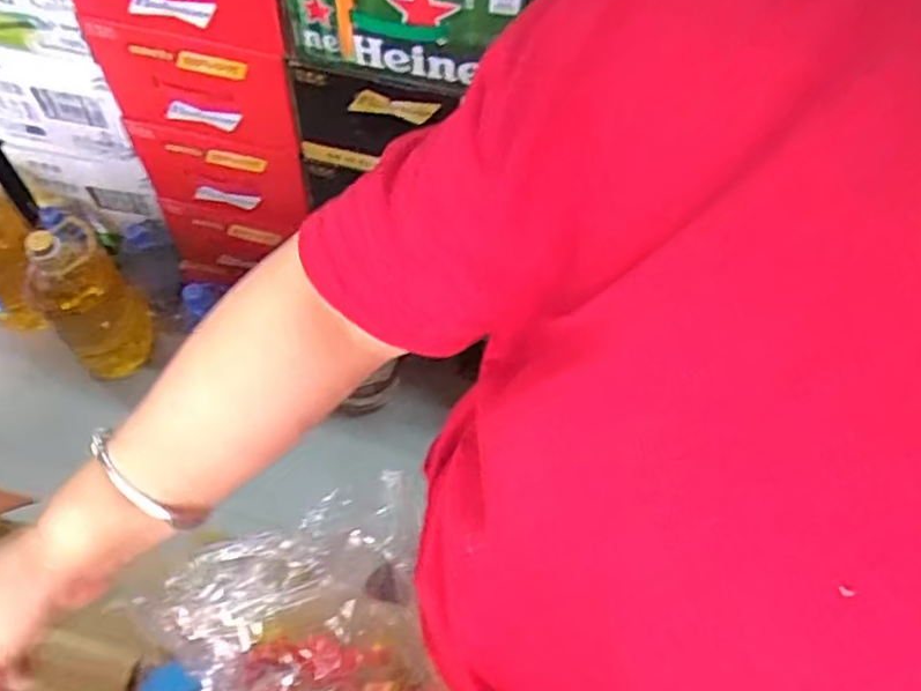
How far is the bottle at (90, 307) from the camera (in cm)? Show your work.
Opposite edges: (36, 229), (139, 369)
Real size ≈ 31.7 cm
Size in pixels = √((139 − 36)² + (369 − 229)²) = 174 px
Focal length ≈ 750 px
Depth = focal length × real size ÷ size in pixels = 750 × 31.7 ÷ 174 = 136.6 cm
